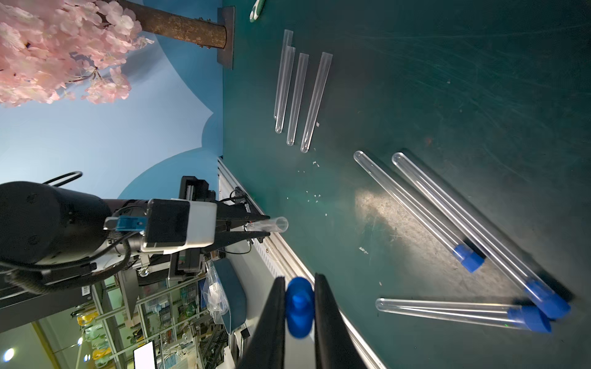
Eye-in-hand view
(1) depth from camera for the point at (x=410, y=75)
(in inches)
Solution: Roughly 8.5 in.
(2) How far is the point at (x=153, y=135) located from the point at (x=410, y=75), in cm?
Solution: It comes to 73.1 cm.
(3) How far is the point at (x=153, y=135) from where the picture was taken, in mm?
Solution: About 664 mm.
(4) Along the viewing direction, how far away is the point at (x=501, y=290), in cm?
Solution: Roughly 17.8 cm.
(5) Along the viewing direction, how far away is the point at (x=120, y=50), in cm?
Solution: About 47.2 cm.
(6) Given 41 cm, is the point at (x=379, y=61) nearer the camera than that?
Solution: Yes
